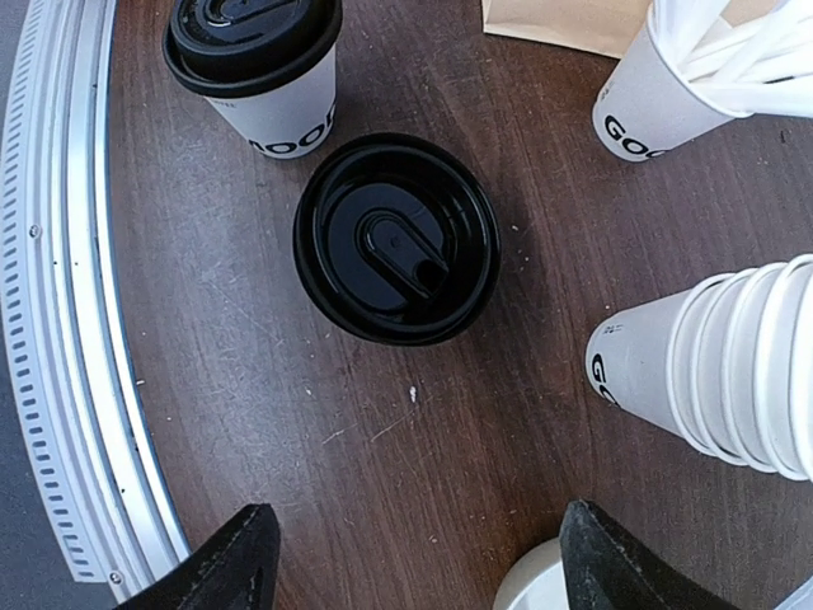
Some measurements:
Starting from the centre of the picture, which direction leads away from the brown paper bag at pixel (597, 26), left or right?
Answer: Left.
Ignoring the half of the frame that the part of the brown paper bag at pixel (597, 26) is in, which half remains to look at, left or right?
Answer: Left.
